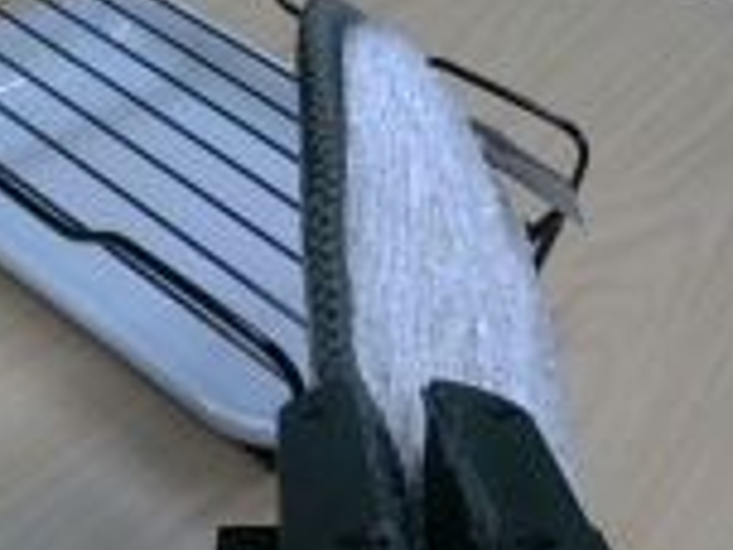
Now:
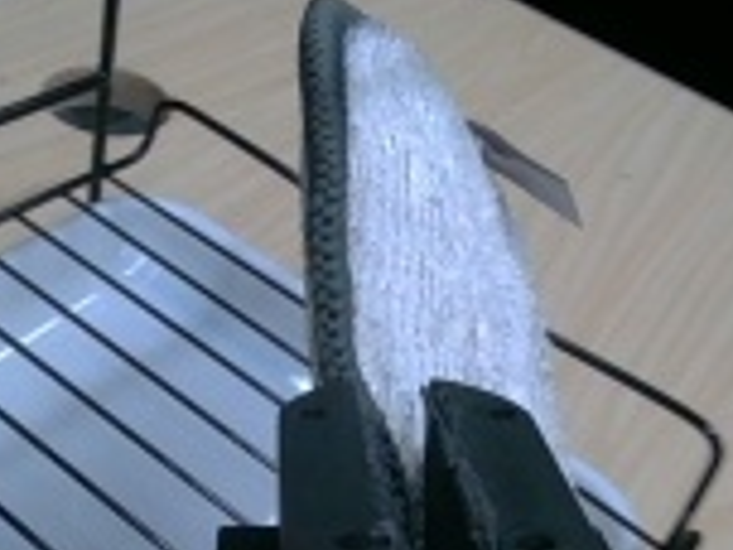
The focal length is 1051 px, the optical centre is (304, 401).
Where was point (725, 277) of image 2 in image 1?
[643, 84]
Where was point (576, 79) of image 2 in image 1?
out of view
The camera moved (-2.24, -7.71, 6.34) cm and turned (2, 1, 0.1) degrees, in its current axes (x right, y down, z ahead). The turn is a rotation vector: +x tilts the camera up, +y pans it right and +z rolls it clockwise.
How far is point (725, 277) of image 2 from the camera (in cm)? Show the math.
Match in image 1: (643, 84)
Lens distortion: small
Corrected for the turn = (643, 84) rotated by (-2, -1, -0.1) degrees = (619, 125)
Parallax in y = 125 - 277 = -152 px
Pixels from centre = 125 - 401 = -276 px
Depth = (focal length · move down - pixels from centre · move ahead) / parallax = (1051 · (-7.71) - (-276) · 6.34) / (-152) = (-8103.21 - (-1749.84)) / (-152) = -6353.37 / (-152) = 41.8 cm
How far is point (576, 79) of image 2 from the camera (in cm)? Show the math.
Match in image 1: out of view, so can't triangulate
Depth by eye ≈ 49.9 cm
